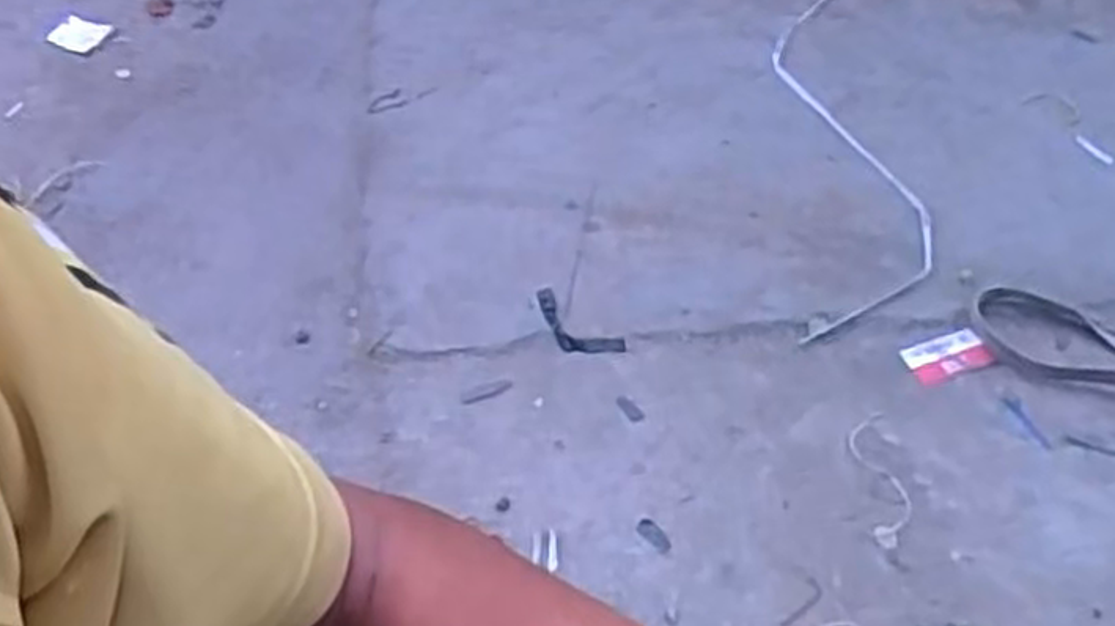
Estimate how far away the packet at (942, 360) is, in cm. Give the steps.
Endpoints: (908, 370), (985, 344)
Actual size ~ 8.7 cm
Size in the image = sqrt((985 - 908)**2 + (370 - 344)**2) = 81 px
Focal length ~ 1090 px
Distance = focal length * actual size / size in the image = 1090 * 8.7 / 81 = 117.1 cm
